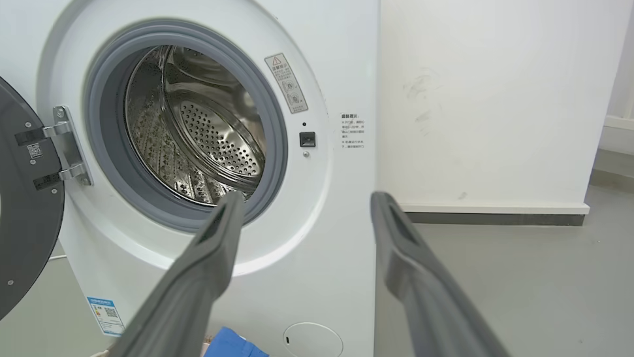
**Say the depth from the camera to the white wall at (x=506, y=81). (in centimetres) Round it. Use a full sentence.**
The z-distance from the camera to the white wall at (x=506, y=81) is 92 centimetres.

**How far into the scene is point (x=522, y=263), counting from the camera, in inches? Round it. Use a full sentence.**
From the viewpoint of this photo, point (x=522, y=263) is 36 inches away.

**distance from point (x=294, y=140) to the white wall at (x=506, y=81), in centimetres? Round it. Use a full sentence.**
The distance from point (x=294, y=140) to the white wall at (x=506, y=81) is 75 centimetres.

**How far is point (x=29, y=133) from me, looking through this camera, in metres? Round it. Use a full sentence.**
Point (x=29, y=133) appears at a camera distance of 0.46 metres.

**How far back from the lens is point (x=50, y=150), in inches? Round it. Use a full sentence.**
Measured from the camera, point (x=50, y=150) is 19 inches away.

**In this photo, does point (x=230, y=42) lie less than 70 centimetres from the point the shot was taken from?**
yes

